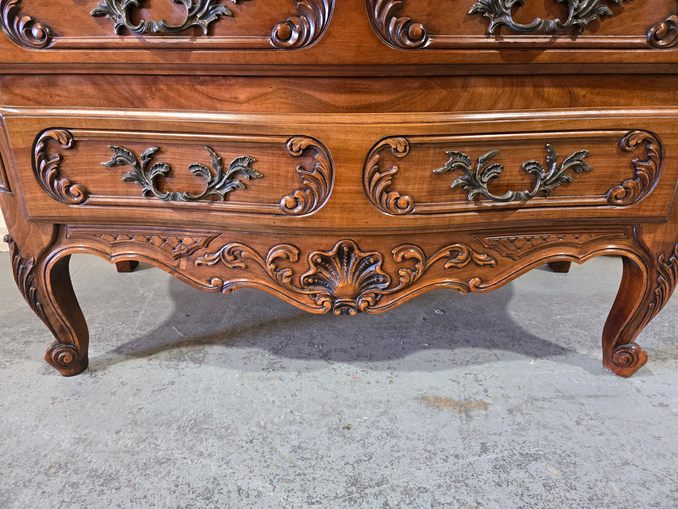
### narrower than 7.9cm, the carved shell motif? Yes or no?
no

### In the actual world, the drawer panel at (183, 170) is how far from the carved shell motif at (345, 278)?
31.4cm

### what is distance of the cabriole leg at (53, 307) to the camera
87.3cm

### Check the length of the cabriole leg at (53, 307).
28.3cm

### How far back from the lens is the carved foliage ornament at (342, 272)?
81.5cm

